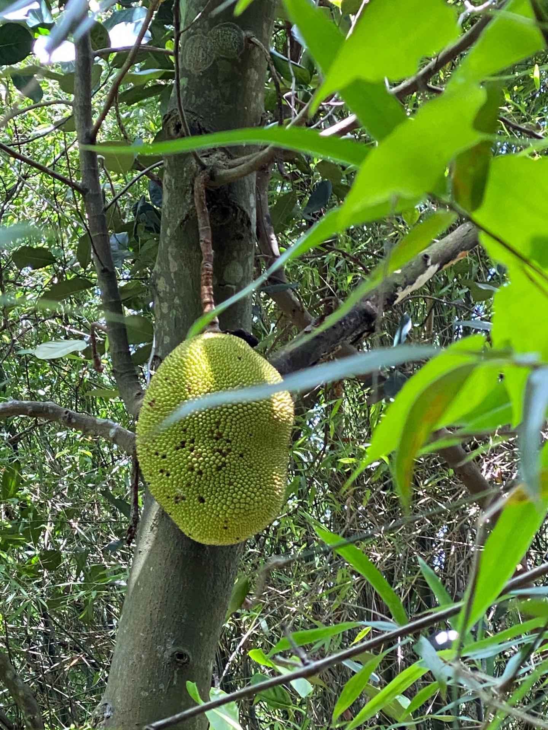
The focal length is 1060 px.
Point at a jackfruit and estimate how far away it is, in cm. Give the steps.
Pixel: (215, 441)
Edges: (207, 332), (224, 544)
Size in the image = √((224 - 207)² + (544 - 332)²) = 213 px
True size ≈ 33.8 cm
Distance = focal length · true size / size in the image = 1060 · 33.8 / 213 = 168.2 cm
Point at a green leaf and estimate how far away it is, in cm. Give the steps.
Pixel: (257, 135)
Edges: (86, 146), (365, 146)
Size in the image = 365 - 86 = 279 px
True size ≈ 20.1 cm
Distance = focal length · true size / size in the image = 1060 · 20.1 / 279 = 76.4 cm
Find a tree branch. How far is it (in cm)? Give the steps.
Pixel: (103, 236)
Edges: (80, 37), (132, 414)
Size in the image = √((132 - 80)² + (414 - 37)²) = 381 px
True size ≈ 68.2 cm
Distance = focal length · true size / size in the image = 1060 · 68.2 / 381 = 189.7 cm
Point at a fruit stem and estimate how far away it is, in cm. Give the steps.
Pixel: (204, 249)
Edges: (199, 172), (210, 331)
Size in the image = √((210 - 199)² + (331 - 172)²) = 159 px
True size ≈ 26.9 cm
Distance = focal length · true size / size in the image = 1060 · 26.9 / 159 = 179.3 cm
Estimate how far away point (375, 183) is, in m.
0.694
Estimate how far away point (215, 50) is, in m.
1.930
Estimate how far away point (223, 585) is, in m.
1.718
